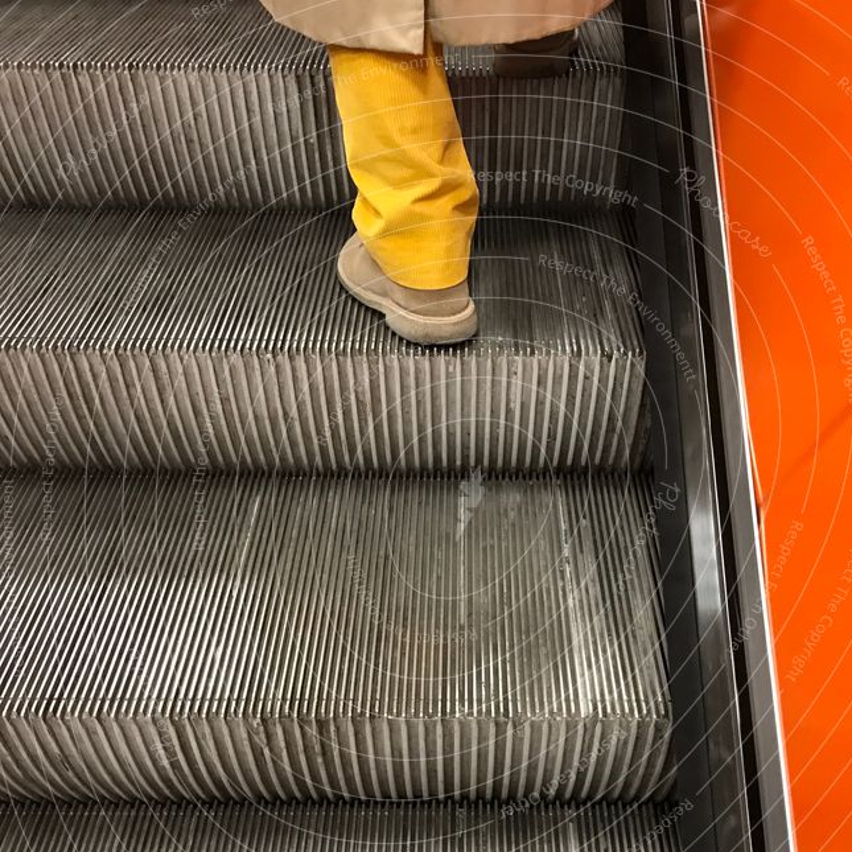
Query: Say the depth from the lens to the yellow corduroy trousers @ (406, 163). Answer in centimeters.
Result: 202.8 centimeters
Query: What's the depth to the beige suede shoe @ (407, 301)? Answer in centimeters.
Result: 209.8 centimeters
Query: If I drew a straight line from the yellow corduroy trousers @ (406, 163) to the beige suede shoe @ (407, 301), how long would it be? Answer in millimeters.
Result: 198 millimeters
